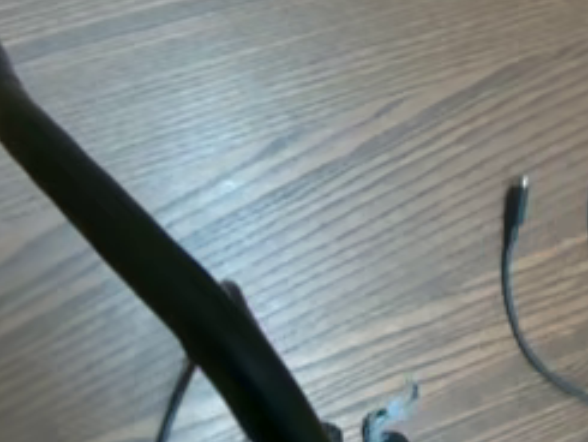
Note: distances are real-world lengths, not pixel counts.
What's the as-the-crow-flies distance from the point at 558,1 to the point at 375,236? about 8.3 inches
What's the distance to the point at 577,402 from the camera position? about 18.8 inches
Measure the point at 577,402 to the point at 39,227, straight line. about 13.2 inches
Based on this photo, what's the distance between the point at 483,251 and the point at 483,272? about 0.5 inches
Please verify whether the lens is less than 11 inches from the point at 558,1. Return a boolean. false
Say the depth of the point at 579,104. about 19.9 inches
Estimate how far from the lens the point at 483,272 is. about 18.7 inches
